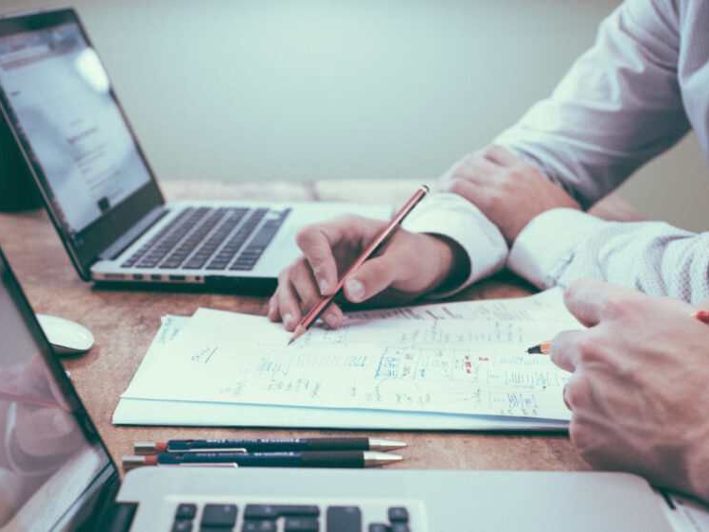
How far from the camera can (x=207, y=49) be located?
1.88 meters

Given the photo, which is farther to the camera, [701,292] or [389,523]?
[701,292]

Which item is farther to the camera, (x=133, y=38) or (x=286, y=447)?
(x=133, y=38)

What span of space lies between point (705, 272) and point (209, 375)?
49 centimetres

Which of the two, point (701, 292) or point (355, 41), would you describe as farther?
point (355, 41)

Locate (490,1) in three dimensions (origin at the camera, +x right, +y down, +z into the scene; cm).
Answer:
(39, -77, 186)

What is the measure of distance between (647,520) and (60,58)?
2.79 feet

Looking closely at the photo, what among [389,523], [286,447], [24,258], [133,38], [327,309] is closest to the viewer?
[389,523]

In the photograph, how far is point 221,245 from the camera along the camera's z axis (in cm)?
80

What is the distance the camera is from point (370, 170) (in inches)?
80.9

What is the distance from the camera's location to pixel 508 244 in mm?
850

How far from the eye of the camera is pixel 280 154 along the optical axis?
2.03 m

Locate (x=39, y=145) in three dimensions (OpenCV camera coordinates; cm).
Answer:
(-37, -14, 70)

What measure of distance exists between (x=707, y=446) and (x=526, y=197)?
0.53m

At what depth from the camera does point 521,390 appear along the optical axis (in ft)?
1.66

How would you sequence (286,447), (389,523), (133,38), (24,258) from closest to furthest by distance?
1. (389,523)
2. (286,447)
3. (24,258)
4. (133,38)

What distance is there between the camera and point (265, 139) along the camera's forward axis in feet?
6.59

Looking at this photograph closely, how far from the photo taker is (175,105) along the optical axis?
195 centimetres

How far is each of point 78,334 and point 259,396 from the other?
21 cm

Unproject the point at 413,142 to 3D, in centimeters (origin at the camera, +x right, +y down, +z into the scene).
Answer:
(19, -40, 203)

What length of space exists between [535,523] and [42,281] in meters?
0.63

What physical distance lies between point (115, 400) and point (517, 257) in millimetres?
507

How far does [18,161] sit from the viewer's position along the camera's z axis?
0.97 metres
